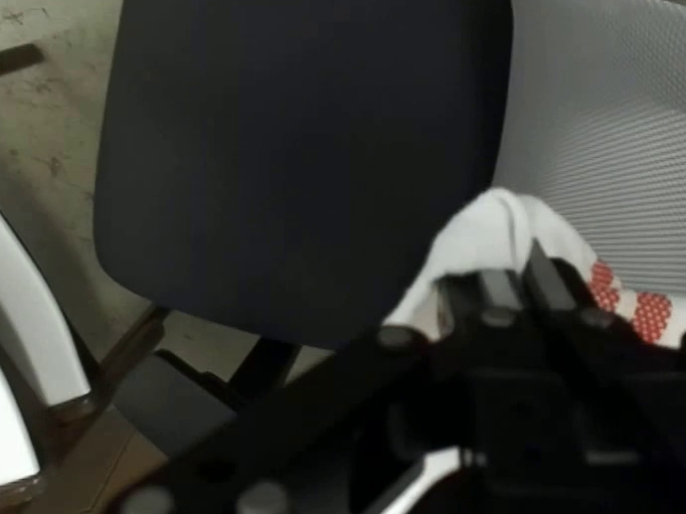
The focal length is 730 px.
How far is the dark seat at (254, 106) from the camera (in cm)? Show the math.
Real size ≈ 44.9 cm
Opposite edges: (112, 68), (491, 171)
Apparent size = √((491 - 112)² + (171 - 68)²) = 393 px
Depth = focal length · real size / apparent size = 730 · 44.9 / 393 = 83.4 cm
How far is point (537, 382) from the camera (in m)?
0.104
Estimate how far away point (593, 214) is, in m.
0.494
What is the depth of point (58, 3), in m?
1.368
